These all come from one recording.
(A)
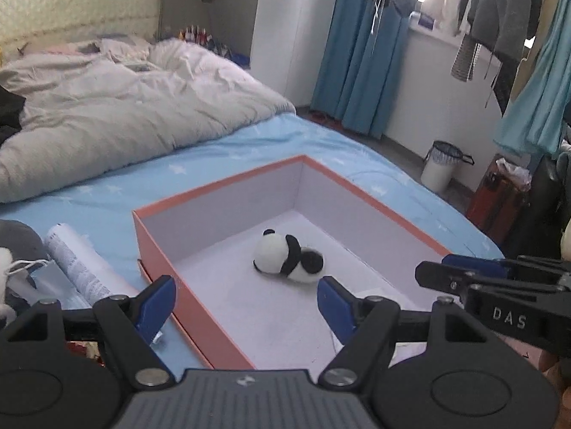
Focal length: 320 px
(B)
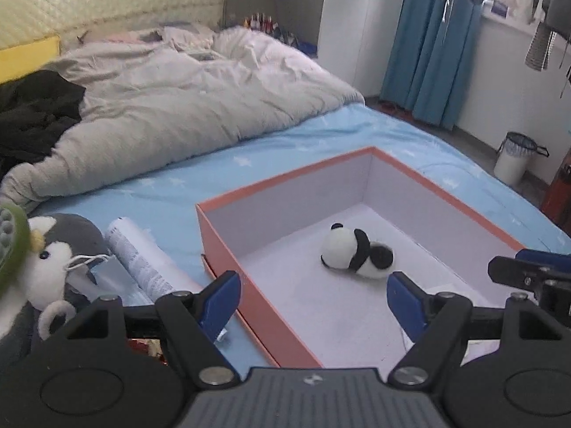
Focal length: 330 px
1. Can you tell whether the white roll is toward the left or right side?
left
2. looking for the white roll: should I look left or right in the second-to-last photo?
left
